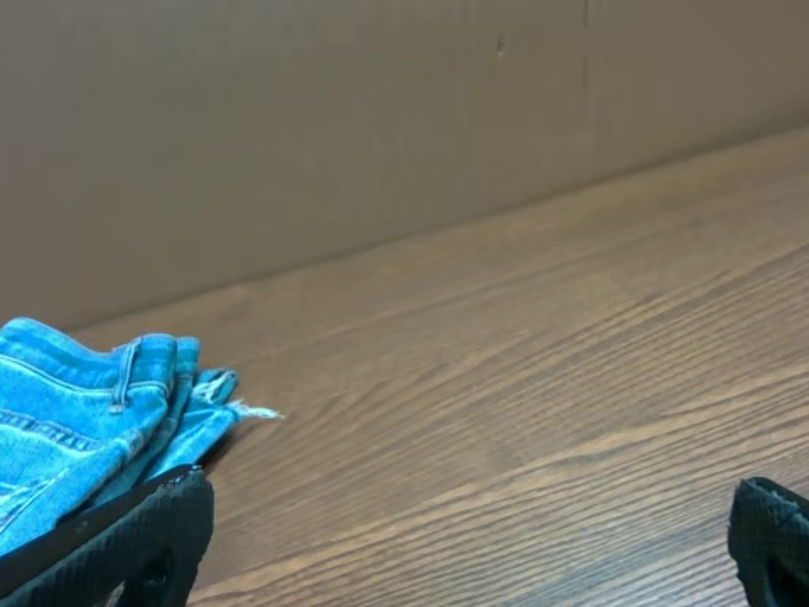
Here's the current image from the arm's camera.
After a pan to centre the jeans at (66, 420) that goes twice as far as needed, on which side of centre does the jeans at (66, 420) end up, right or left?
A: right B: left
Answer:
A
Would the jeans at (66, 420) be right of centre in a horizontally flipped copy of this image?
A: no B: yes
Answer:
B
